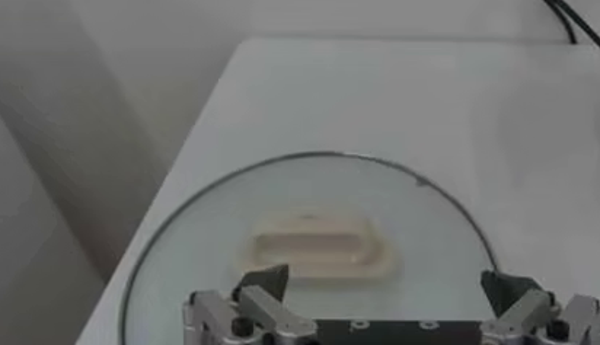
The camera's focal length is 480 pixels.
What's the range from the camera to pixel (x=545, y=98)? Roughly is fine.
0.51 metres

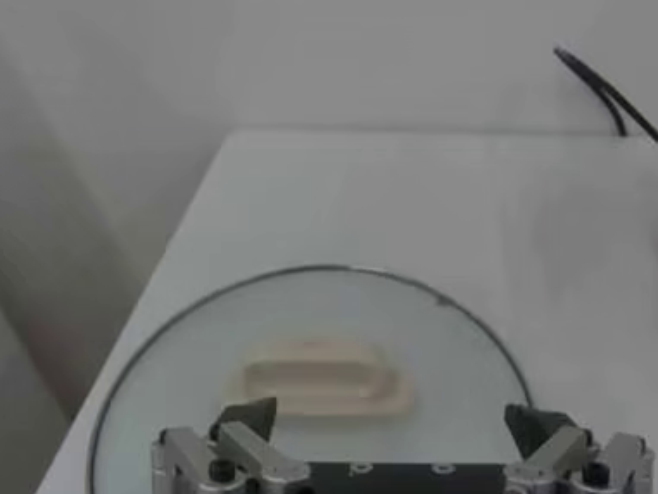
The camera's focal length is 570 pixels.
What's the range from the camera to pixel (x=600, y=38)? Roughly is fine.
0.56 metres

